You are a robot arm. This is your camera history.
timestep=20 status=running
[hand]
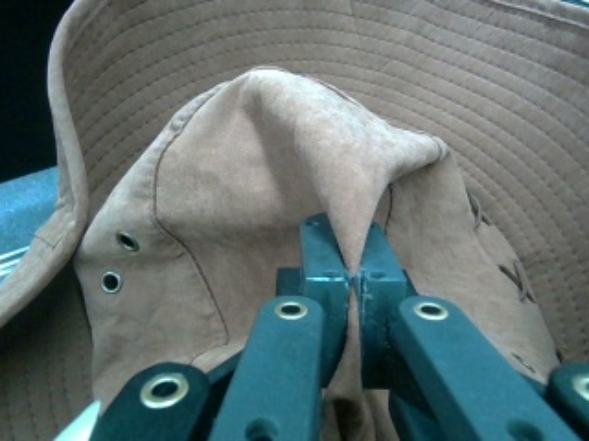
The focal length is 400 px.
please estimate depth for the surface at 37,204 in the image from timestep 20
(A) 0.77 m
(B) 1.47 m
B

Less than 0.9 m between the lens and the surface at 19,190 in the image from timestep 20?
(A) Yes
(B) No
B

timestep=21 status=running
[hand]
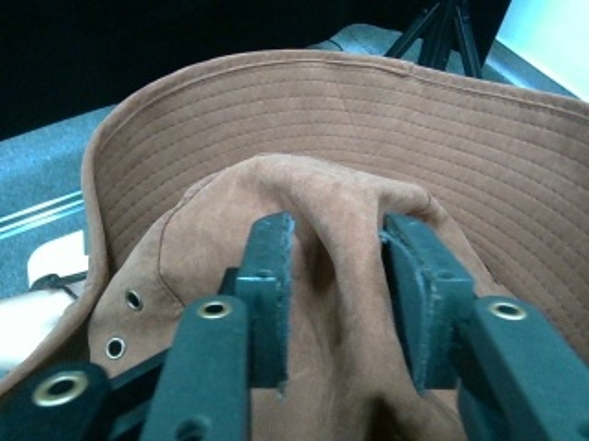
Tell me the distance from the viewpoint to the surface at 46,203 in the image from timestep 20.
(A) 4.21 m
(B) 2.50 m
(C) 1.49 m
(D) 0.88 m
C

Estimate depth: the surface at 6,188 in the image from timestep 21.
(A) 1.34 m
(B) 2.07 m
A

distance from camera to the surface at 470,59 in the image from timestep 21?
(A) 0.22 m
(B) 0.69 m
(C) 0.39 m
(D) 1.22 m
D

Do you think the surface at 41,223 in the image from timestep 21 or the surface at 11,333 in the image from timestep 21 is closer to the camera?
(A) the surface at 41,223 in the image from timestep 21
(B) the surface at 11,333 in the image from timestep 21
B

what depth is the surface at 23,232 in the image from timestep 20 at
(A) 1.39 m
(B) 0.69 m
A

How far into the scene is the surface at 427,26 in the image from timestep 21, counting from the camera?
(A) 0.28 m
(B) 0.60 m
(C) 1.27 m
C

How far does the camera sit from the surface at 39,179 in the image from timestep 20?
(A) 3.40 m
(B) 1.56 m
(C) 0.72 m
B

